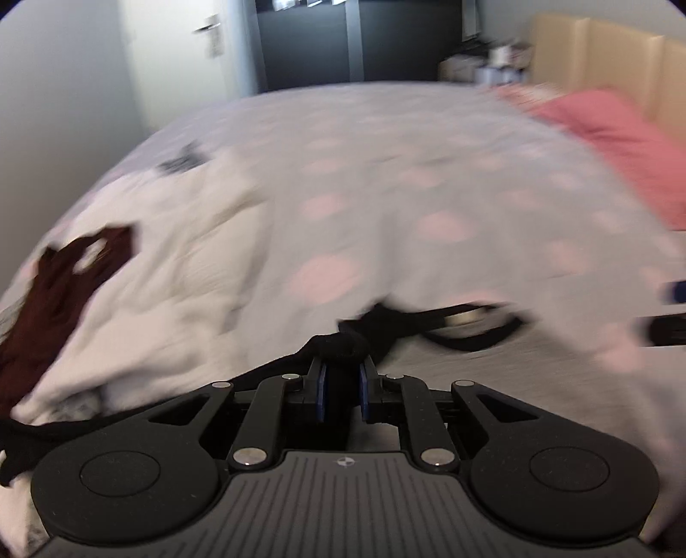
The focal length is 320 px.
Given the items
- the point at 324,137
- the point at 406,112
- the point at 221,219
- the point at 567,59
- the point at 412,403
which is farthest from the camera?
the point at 567,59

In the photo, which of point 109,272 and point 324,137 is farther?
point 324,137

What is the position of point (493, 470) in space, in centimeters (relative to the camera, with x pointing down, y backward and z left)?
(3.8, -5.2, -3.0)

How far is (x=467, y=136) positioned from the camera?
69.5 cm

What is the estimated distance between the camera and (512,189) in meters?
0.493

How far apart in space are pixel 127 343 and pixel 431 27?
2643mm

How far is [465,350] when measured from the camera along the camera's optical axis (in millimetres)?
275

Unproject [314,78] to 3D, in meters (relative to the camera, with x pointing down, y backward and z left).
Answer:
(-1.552, -2.044, 0.237)

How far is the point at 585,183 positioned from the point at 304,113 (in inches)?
31.84

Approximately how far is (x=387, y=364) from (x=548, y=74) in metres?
1.802

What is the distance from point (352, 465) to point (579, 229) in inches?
20.80

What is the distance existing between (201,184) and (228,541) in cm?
49.4

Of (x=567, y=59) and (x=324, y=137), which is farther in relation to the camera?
(x=567, y=59)

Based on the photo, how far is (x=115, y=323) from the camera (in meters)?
0.247

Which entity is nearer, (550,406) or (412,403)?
(412,403)

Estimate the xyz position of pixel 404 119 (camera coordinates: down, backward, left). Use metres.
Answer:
(-0.460, -0.798, -0.163)

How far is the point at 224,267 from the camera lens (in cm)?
31.9

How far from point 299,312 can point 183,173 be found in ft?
1.128

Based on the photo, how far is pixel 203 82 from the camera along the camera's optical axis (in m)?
1.896

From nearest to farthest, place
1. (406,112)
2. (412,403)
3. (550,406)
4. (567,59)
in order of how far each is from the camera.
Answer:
(412,403), (550,406), (406,112), (567,59)

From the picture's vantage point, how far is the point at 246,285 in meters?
0.335

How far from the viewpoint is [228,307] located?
0.303 meters

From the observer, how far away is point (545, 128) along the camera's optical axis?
81.2cm
